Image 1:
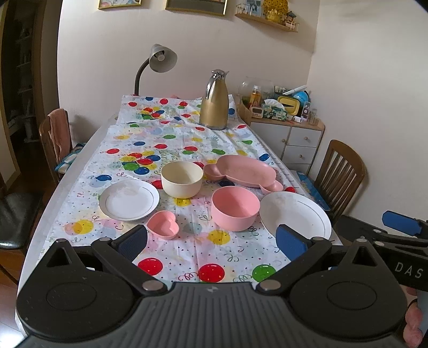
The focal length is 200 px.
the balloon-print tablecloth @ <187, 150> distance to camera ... 75.1 cm
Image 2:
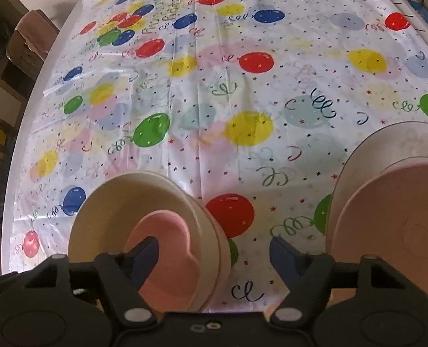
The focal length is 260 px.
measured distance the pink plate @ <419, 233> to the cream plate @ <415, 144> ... 8.4 cm
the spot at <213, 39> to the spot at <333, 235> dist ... 30.6 cm
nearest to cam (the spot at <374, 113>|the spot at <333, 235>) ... the spot at <333, 235>
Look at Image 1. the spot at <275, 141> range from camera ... 123.7 cm
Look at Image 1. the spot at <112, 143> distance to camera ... 73.6 cm
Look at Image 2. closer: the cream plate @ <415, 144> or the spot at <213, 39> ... the cream plate @ <415, 144>
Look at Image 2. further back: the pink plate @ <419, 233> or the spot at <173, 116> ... the spot at <173, 116>
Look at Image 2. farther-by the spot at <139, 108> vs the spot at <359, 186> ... 14.0 cm
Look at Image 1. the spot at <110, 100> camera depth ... 116.7 cm
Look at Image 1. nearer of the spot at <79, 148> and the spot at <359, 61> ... the spot at <359, 61>
